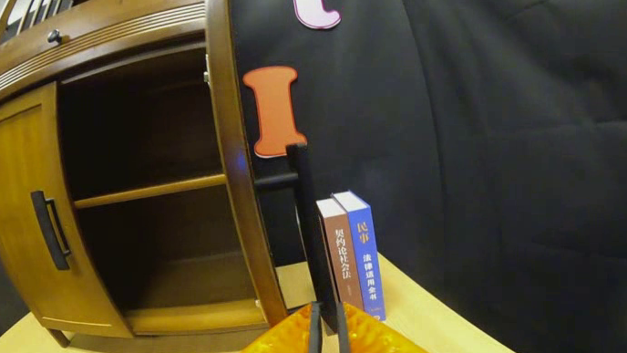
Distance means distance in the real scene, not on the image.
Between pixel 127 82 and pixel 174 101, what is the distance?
235 millimetres

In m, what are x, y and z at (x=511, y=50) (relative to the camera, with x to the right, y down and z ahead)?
(0.524, -0.373, 0.569)

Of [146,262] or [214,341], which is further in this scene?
[146,262]

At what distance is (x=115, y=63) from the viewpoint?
0.326 metres

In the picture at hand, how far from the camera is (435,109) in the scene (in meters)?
0.910

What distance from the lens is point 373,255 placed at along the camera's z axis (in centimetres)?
46.9

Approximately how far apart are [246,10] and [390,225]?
0.957 metres

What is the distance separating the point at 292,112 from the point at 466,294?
0.923m

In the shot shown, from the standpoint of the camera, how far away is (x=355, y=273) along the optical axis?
470 mm

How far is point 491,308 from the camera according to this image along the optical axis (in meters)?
0.739

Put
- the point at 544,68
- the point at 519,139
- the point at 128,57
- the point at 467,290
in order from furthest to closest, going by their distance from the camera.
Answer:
the point at 467,290 > the point at 519,139 > the point at 544,68 > the point at 128,57

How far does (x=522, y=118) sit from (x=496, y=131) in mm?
100

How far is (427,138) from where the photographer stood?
92.7cm

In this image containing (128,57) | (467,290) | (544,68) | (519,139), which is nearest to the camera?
(128,57)

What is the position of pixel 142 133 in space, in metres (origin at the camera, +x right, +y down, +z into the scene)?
(-0.460, -0.128, 0.680)

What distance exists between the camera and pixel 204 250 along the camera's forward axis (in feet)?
2.490

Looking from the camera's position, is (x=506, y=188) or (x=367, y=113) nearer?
(x=506, y=188)

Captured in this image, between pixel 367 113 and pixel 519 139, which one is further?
pixel 367 113

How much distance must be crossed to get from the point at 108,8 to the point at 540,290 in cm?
119.6

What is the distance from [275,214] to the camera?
0.891m

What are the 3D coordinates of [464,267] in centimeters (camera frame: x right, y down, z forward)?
(51.8, 36.0, 86.4)

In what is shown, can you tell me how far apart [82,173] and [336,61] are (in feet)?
2.623

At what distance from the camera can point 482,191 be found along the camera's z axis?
775 millimetres
